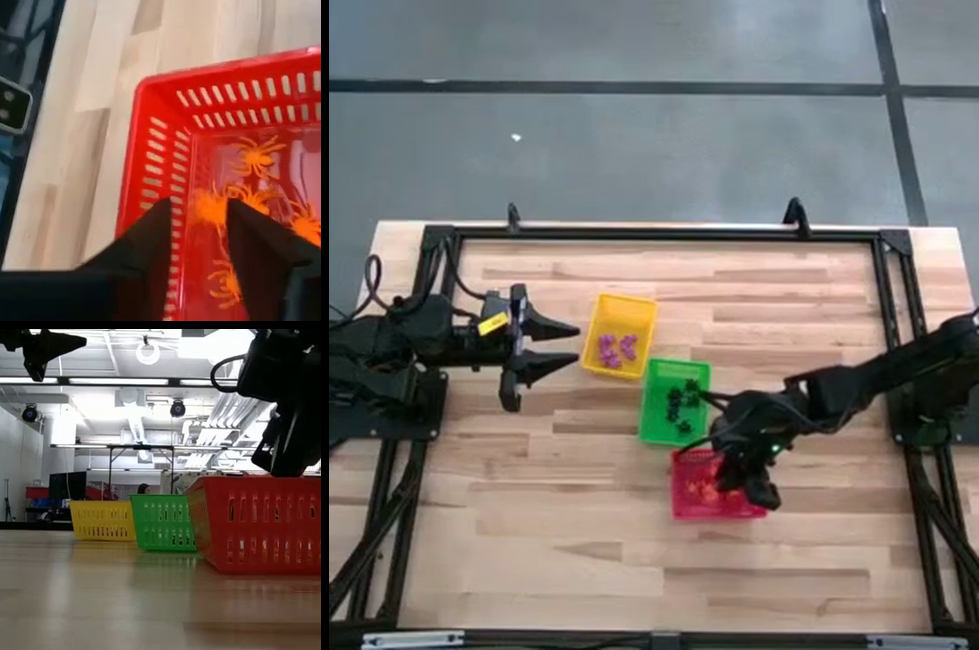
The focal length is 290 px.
<question>How far in front of the tool tip does the orange spider seen at <213, 207> sit along the tool axis, ignoring sideways offset in centimetres? A rough figure will do.</question>
<answer>Approximately 6 cm.</answer>
<question>which way to nudge the arm for the orange spider seen at <213, 207>, left or right</question>
<answer>Hmm, right.</answer>
